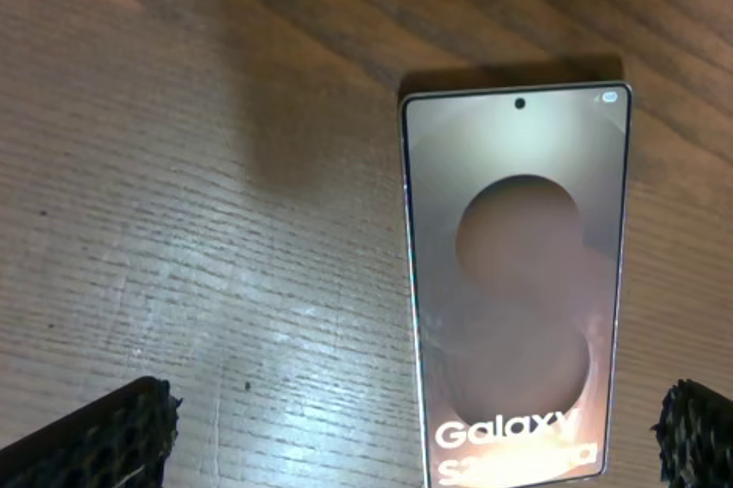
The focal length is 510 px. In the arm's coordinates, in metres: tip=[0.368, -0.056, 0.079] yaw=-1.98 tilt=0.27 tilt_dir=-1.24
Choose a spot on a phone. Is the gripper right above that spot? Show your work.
Phone: at (516, 284)
Going straight down, the gripper lands at: (370, 260)
Offset right in the picture: about 0.051 m
Offset up in the picture: about -0.009 m
Picture right, in the arm's axes = (cos(yaw), sin(yaw)) = (cos(-1.98), sin(-1.98)) = (-0.398, -0.917)
Picture up, in the arm's axes = (-sin(yaw), cos(yaw)) = (0.917, -0.398)
Move = offset right * picture right + offset up * picture up = 0.051 * (-0.398, -0.917) + (-0.009) * (0.917, -0.398) = (-0.029, -0.043) m
Target = tip + move = (0.368, -0.056) + (-0.029, -0.043) = (0.339, -0.099) m
Length of the move = sqrt((-0.029)^2 + (-0.043)^2) = 0.052 m
Lined up (within 0.02 m)? 0.052 >= 0.02, so no
